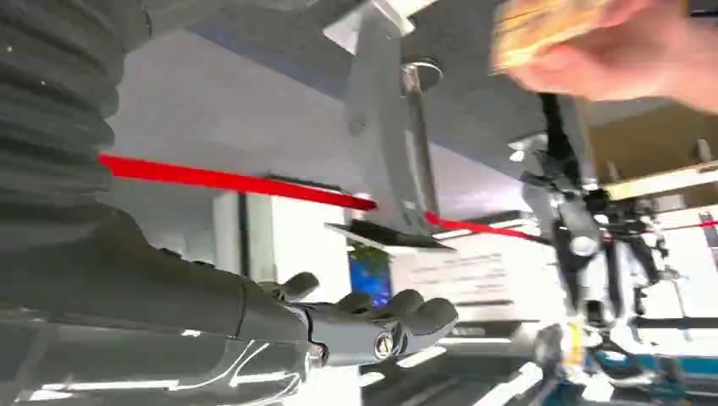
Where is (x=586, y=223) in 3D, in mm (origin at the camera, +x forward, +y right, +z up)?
(1547, 963, -78)

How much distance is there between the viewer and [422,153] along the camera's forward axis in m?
1.99

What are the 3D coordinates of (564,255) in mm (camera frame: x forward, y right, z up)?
(1672, 939, -228)

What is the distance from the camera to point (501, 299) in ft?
23.68

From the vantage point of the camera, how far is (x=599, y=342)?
166.8 centimetres

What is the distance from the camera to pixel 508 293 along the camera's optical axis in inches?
282.50

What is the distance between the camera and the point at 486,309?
7336 mm

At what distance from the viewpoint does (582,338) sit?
1.69 m

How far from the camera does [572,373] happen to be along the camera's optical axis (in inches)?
67.39

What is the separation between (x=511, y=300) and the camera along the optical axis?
7.12m

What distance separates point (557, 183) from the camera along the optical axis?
164.1cm
